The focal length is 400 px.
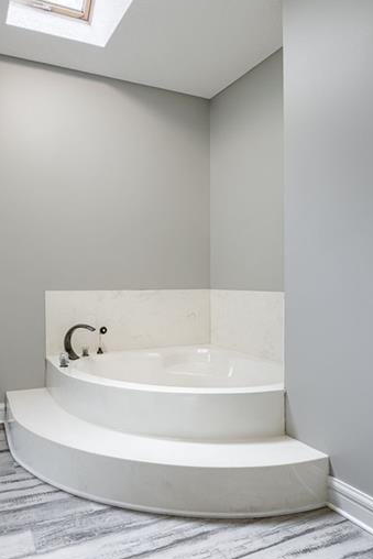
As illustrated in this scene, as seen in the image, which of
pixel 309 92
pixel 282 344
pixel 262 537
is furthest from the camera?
pixel 282 344

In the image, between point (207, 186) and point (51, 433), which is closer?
point (51, 433)

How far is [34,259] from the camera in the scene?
282 cm

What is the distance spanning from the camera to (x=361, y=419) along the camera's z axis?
1.70 m

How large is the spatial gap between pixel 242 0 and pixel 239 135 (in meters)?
1.00

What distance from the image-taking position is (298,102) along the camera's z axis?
2.00 m

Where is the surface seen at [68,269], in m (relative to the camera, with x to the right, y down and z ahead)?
(-0.88, -0.08, 2.94)

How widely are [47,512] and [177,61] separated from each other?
113 inches

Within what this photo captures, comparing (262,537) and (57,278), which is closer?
(262,537)

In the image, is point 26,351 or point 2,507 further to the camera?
point 26,351

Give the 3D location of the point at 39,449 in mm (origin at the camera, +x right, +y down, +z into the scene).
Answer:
(-740, 849, 1979)

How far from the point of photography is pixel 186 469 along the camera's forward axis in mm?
1694

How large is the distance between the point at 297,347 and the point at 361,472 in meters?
0.58

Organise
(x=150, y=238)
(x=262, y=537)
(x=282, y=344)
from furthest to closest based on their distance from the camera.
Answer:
1. (x=150, y=238)
2. (x=282, y=344)
3. (x=262, y=537)

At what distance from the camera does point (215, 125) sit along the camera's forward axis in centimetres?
347

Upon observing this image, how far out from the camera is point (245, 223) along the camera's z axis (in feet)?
10.2

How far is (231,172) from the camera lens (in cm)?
326

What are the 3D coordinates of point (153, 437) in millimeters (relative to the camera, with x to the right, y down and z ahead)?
(-166, 769, 1971)

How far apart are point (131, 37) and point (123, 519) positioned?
2.71m

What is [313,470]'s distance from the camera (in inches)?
70.9

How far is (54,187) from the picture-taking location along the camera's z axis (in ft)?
9.47

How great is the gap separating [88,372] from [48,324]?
19.2 inches

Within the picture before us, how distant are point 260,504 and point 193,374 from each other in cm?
135
